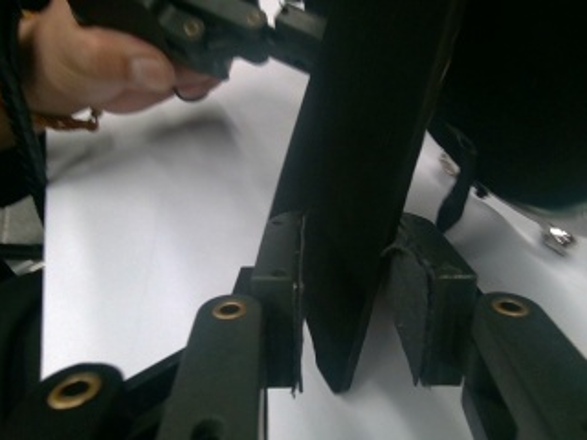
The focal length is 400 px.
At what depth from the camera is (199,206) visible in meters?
0.219

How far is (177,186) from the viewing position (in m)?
0.236

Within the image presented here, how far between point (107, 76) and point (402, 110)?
5.90 inches

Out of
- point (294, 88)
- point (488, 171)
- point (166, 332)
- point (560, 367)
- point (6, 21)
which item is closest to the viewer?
point (560, 367)

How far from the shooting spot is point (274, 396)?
5.58 inches

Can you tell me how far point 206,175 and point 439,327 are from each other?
0.613 feet

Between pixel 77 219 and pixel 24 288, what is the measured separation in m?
0.121

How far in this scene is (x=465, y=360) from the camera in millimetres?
71

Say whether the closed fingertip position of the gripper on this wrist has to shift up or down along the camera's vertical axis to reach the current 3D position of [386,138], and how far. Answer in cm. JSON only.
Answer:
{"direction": "up", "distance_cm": 2.3}

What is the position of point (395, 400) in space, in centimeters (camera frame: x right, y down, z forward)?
(3.4, 5.9, 12.9)

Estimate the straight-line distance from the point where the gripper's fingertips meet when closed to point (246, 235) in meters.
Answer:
0.091

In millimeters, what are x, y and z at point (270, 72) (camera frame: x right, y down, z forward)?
(-16, -108, 292)

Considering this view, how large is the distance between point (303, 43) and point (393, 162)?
0.101 meters

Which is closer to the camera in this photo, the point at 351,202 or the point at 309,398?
the point at 351,202

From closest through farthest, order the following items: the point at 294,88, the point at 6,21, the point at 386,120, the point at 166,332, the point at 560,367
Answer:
the point at 560,367, the point at 386,120, the point at 166,332, the point at 6,21, the point at 294,88

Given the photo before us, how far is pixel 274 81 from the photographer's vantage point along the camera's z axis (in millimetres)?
282

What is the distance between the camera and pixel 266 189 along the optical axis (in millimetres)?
213

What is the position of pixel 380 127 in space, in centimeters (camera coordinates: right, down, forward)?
(1.9, -2.0, 8.4)

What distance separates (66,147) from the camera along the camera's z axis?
0.297 meters

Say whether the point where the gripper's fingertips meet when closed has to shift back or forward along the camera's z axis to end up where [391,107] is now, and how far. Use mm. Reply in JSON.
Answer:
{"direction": "back", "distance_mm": 30}

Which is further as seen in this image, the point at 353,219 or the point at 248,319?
the point at 353,219

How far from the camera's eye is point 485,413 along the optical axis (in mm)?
64

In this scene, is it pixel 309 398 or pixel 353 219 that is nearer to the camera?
pixel 353 219

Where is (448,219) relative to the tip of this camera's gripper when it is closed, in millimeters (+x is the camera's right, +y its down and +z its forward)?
(49, -7, 47)

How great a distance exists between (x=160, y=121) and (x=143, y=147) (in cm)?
2.8

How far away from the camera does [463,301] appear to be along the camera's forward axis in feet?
0.226

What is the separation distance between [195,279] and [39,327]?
0.167 m
